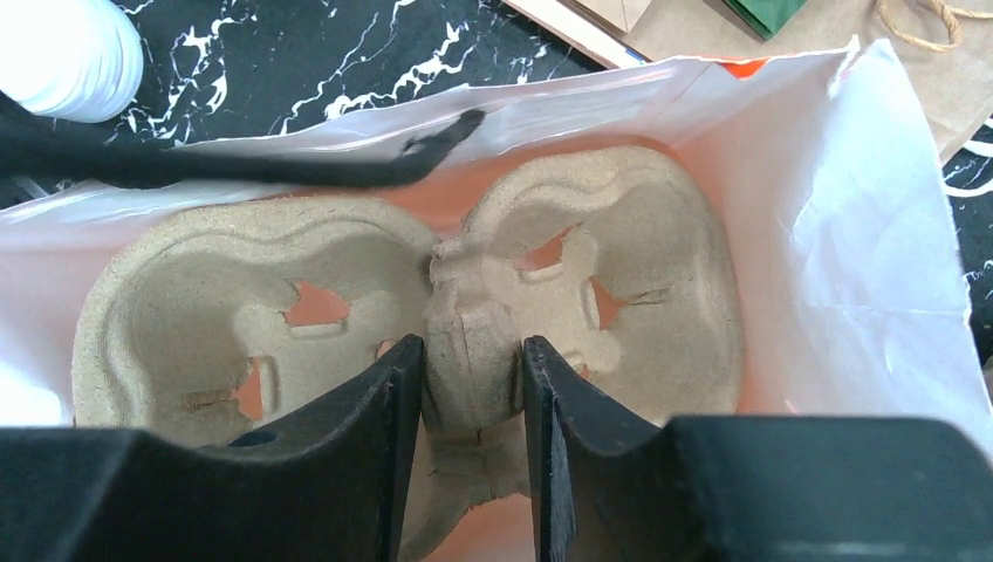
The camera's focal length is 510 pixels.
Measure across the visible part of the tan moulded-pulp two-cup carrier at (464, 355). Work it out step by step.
Actual size ≈ 19.0 cm
Edges: (79, 424), (736, 307)
Size in the image = √((736 - 79)² + (424 - 307)²) = 667 px
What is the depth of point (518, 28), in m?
0.34
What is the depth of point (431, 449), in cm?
14.3
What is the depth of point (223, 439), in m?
0.15
